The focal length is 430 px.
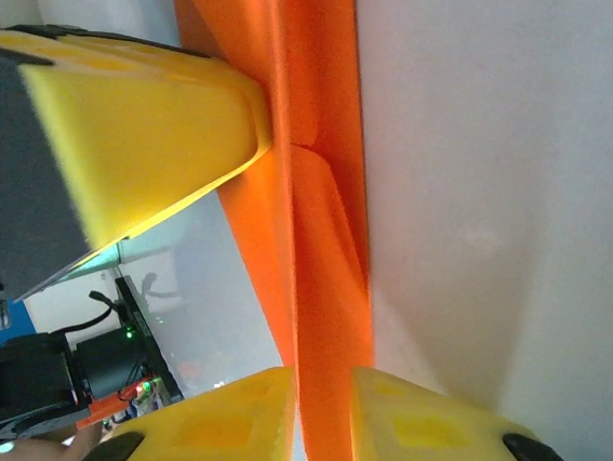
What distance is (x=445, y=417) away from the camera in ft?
0.228

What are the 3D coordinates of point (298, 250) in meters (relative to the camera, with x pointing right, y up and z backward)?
(-0.002, -0.005, -0.099)

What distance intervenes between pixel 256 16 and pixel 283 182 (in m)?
0.037

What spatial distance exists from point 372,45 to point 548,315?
5.2 centimetres

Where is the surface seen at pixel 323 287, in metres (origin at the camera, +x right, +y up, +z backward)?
(0.004, -0.013, -0.099)

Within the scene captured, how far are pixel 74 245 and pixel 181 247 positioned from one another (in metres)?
0.149

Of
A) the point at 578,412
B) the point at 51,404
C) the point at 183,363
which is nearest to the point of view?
the point at 578,412

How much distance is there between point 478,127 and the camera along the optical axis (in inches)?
2.41

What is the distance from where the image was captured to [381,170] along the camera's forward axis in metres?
0.081

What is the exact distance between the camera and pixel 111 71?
3.10 inches

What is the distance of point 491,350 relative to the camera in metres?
0.070

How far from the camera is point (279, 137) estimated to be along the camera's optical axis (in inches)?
3.71

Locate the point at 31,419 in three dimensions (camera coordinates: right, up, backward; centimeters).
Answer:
(-24.2, -16.6, -37.5)

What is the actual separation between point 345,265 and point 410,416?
34 mm

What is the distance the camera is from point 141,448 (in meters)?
0.061

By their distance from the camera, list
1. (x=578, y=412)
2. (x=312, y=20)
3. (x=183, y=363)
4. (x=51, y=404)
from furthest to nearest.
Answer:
(x=51, y=404)
(x=183, y=363)
(x=312, y=20)
(x=578, y=412)

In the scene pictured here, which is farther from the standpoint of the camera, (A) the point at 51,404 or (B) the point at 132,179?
(A) the point at 51,404

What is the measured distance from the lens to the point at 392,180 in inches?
3.13

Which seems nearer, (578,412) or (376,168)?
(578,412)

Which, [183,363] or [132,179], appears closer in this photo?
[132,179]

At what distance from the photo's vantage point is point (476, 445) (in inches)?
2.38

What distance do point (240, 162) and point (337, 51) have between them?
0.030 metres

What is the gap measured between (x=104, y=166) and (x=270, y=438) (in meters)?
0.055
